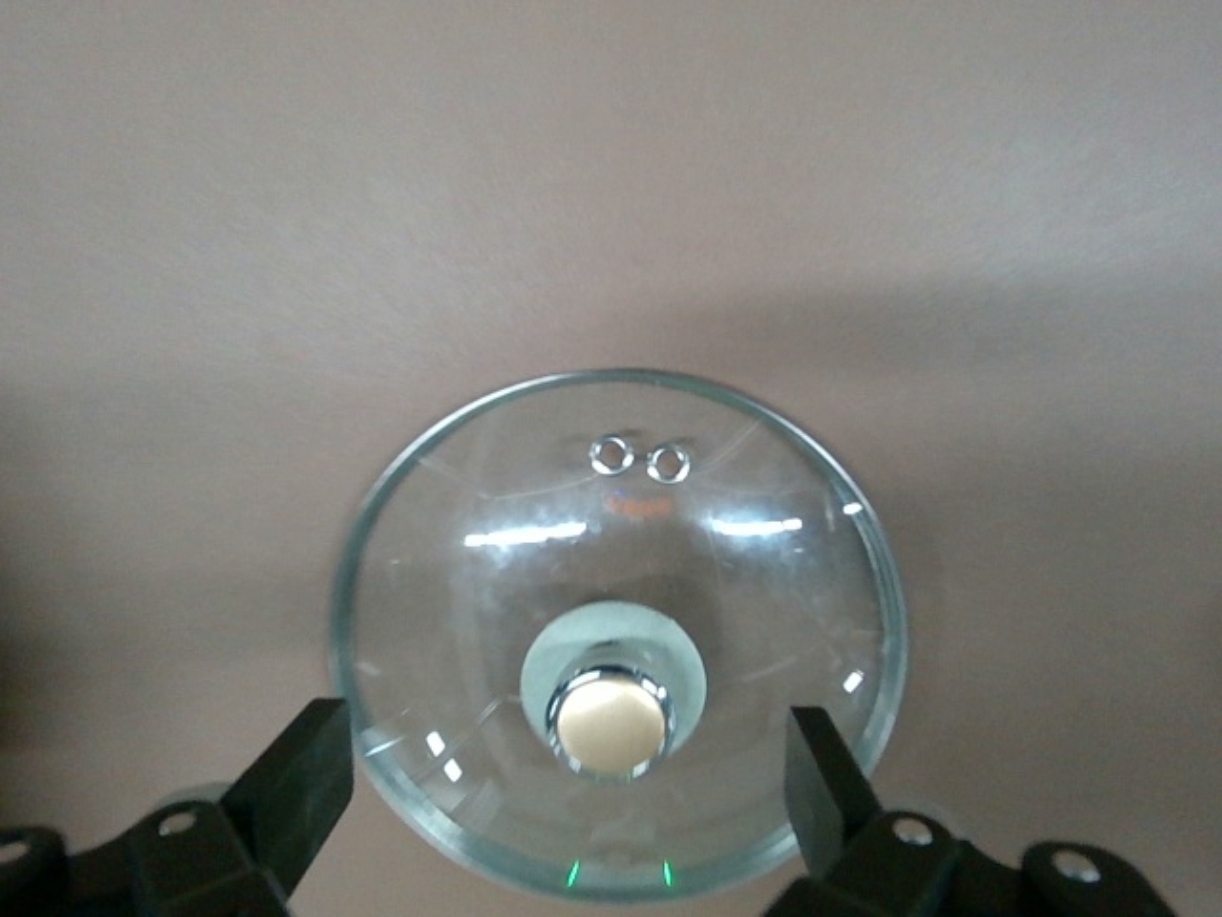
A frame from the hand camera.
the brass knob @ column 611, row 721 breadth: 4.1 cm
